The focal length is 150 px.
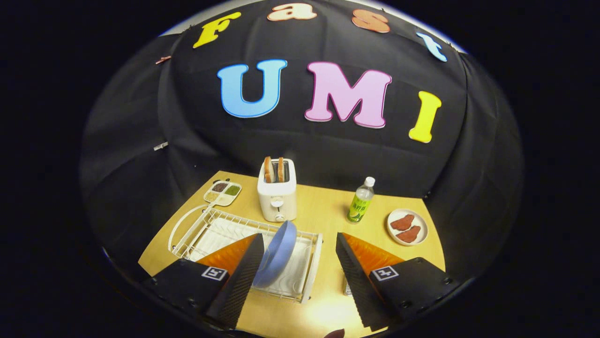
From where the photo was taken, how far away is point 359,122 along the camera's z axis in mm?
612

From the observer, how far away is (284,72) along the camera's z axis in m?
0.51

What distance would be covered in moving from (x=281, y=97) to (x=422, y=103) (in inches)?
26.75

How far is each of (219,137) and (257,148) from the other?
0.23 metres

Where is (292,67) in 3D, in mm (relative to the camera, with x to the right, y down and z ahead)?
(-50, -514, 491)

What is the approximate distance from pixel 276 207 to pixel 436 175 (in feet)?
3.21

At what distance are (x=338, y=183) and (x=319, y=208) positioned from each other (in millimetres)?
255

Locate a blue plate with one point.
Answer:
(277,253)

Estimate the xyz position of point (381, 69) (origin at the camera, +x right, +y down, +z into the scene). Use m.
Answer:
(0.335, -0.527, 0.444)

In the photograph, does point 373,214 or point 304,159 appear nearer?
point 373,214

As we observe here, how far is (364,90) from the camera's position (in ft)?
1.72

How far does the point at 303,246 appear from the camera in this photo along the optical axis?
42.8cm

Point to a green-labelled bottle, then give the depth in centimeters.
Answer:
[361,202], 47.5 centimeters

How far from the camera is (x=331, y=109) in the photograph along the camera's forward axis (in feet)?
1.95

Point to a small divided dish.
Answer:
(222,192)

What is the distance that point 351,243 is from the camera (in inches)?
4.60

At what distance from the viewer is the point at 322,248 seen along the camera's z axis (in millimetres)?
444

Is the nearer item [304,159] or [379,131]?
[379,131]

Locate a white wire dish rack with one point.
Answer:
(206, 234)

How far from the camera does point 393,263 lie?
0.244 ft

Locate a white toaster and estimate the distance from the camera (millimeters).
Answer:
[277, 195], 452 millimeters
